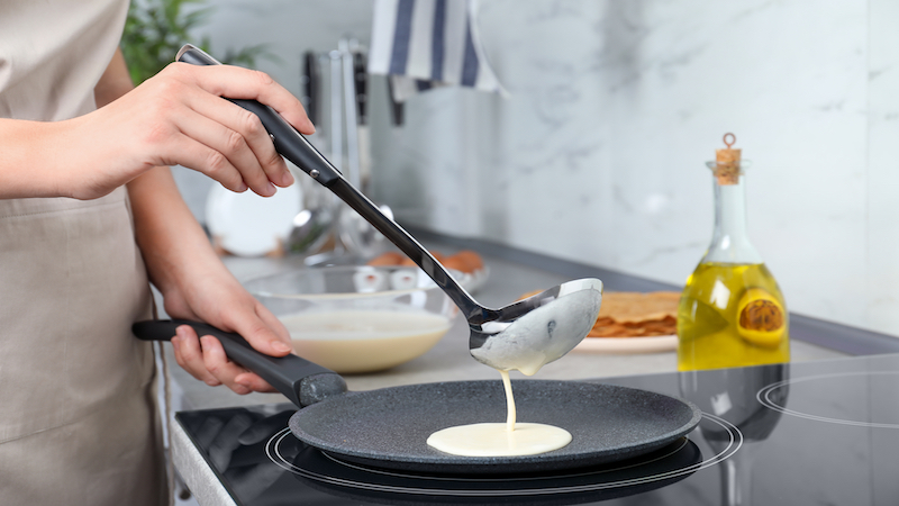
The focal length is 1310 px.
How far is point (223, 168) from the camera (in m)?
0.816
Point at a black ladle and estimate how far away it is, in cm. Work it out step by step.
Position in the image: (490, 327)
Edges: (176, 57), (568, 351)
Size in pixels = √((568 - 176)² + (351 - 57)²) = 490 px
Real size ≈ 30.8 cm
Distance = focal length · real size / size in pixels = 1310 · 30.8 / 490 = 82.3 cm
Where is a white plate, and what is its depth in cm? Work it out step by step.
Position in the image: (628, 344)
Edges: (574, 346), (677, 343)
Size in pixels = √((677 - 574)² + (346 - 343)²) = 103 px
Real size ≈ 9.2 cm
Distance = focal length · real size / size in pixels = 1310 · 9.2 / 103 = 117.0 cm
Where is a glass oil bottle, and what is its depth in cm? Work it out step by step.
Position in the image: (732, 287)
Edges: (729, 134), (732, 366)
Size in pixels = √((732 - 729)² + (366 - 134)²) = 232 px
Real size ≈ 18.2 cm
Distance = focal length · real size / size in pixels = 1310 · 18.2 / 232 = 102.8 cm
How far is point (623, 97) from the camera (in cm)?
157.7
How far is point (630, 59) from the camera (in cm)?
154.7
